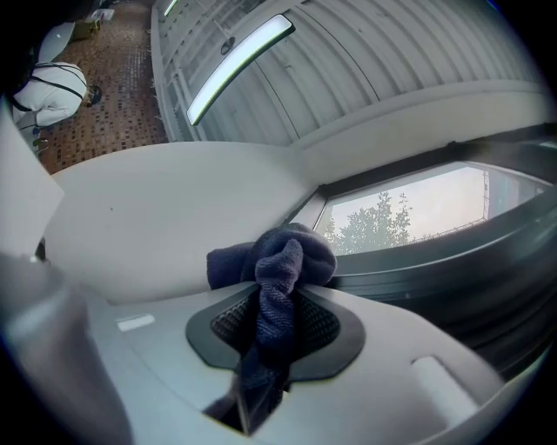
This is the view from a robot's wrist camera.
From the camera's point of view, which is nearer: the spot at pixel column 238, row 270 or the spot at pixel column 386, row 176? the spot at pixel column 238, row 270
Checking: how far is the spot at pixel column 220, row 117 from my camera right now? 1.28 meters
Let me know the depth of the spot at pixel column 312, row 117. 0.92 meters
